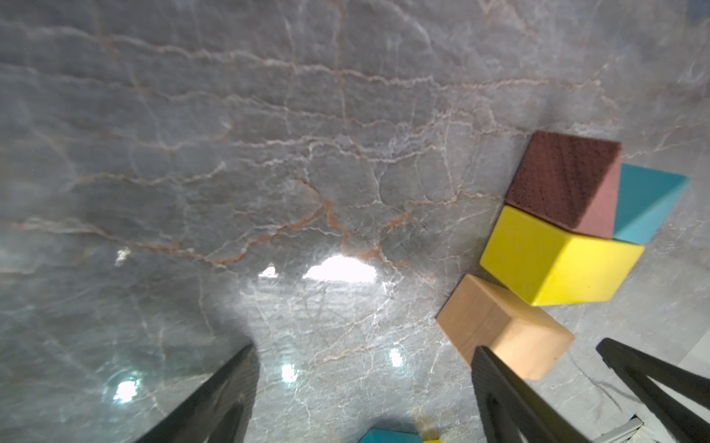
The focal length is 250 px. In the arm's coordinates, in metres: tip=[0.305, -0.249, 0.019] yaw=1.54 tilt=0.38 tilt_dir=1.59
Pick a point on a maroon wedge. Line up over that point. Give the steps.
Maroon wedge: at (561, 179)
Going straight down, the gripper lands at: (353, 339)
Offset right in the picture ≈ 0.074 m
Offset up in the picture ≈ 0.060 m
Picture right, in the arm's axes = (cos(yaw), sin(yaw)) = (cos(1.54), sin(1.54)) = (0.031, 1.000)
Picture up, in the arm's axes = (-sin(yaw), cos(yaw)) = (-1.000, 0.031)
Move = offset right * picture right + offset up * picture up = 0.074 * (0.031, 1.000) + 0.060 * (-1.000, 0.031) = (-0.058, 0.076) m
Goal = tip + move = (0.305, -0.249) + (-0.058, 0.076) = (0.247, -0.173) m
Length of the move = sqrt((-0.058)^2 + 0.076^2) = 0.096 m
Lined up to begin with (within 0.02 m)? 0.096 >= 0.02, so no
